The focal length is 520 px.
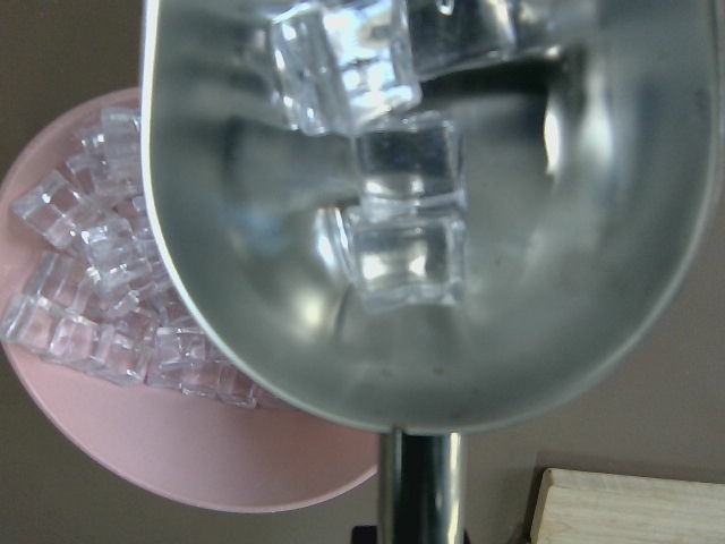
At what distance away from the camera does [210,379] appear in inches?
11.01

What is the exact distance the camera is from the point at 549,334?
0.10m

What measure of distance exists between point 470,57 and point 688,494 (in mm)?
335

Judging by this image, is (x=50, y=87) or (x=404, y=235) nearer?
(x=404, y=235)

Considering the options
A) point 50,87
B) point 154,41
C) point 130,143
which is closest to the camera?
point 154,41

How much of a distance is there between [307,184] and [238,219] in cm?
1.6

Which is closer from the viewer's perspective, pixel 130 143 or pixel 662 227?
pixel 662 227

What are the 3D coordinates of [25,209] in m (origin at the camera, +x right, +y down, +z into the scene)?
(-0.147, -0.027, 0.226)

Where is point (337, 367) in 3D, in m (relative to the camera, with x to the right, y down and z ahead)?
(-0.005, 0.019, 0.101)

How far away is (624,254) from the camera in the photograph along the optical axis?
0.322 ft

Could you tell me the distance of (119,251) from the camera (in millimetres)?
247

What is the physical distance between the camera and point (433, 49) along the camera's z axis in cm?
10.8

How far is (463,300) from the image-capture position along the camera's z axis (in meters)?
0.11

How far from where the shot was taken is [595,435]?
333 mm

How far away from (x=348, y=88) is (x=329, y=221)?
27 millimetres

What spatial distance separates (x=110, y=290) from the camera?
0.831ft

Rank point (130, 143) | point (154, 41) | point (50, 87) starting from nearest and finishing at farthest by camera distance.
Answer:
point (154, 41), point (130, 143), point (50, 87)

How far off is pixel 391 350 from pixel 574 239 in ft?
0.14

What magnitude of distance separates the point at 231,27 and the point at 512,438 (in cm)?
31.2

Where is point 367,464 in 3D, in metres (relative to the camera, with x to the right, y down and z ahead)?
(0.002, 0.089, 0.242)

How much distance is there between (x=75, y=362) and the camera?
10.36 inches

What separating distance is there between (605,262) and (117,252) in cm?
21.9

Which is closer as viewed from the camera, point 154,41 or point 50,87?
point 154,41
